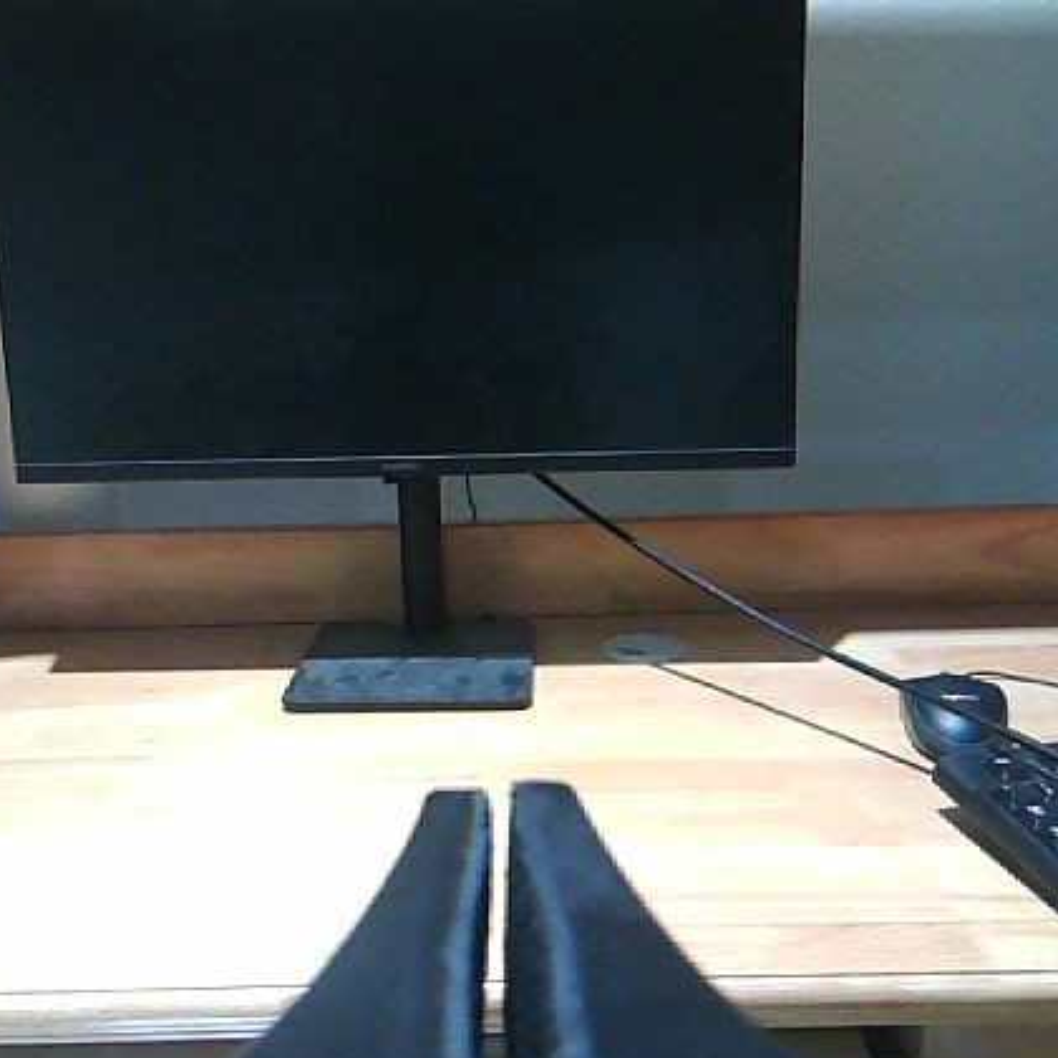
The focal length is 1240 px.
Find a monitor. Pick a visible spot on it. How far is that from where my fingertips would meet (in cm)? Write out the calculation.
Where the fingertips would meet: pixel (501, 874), depth ≈ 12.0 cm
Monitor: pixel (381, 225), depth ≈ 84.4 cm
Forward = object depth - fingertip depth = 84.4 - 12.0 = 72.4 cm
Right of the fingertips ≈ -8.2 cm
Down from the fingertips ≈ -26.3 cm
Distance = √(forward² + right² + down²) = √(72.4² + (-8.2)² + (-26.3)²) = 77.5 cm
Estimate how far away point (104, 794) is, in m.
0.728
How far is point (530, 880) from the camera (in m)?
0.095
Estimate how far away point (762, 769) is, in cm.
76.0
